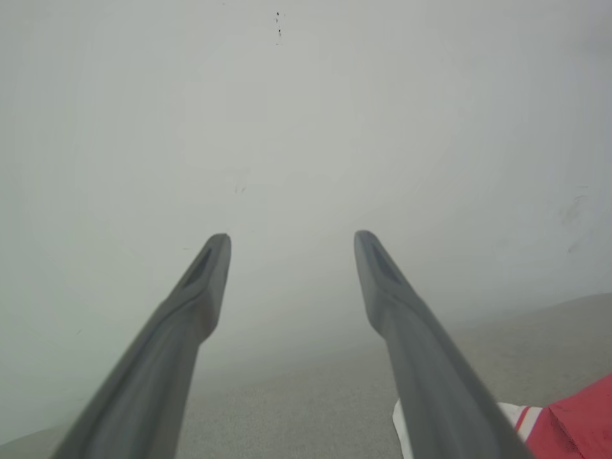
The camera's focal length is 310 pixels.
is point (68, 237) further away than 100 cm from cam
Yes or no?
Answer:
No.
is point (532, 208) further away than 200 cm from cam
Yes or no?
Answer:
No.
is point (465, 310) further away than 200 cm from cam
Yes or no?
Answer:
No.
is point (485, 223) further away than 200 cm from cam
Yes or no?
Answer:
No.
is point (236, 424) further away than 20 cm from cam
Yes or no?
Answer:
Yes.
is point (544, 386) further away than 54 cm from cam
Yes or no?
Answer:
No.
